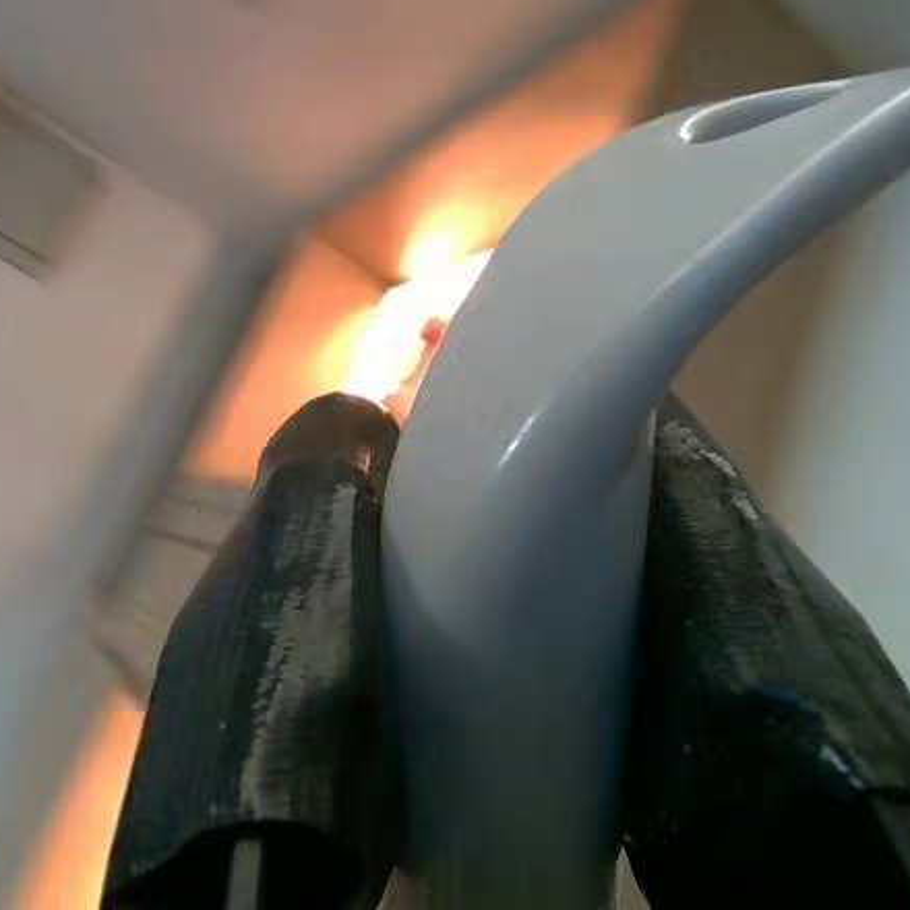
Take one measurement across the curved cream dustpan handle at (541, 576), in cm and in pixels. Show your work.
True size ≈ 6.9 cm
Edge pixels: (415, 840), (775, 91)
Size in the image = sqrt((775 - 415)^2 + (840 - 91)^2) = 831 px
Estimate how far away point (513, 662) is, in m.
0.060
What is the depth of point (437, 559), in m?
0.061
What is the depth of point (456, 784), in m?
0.063
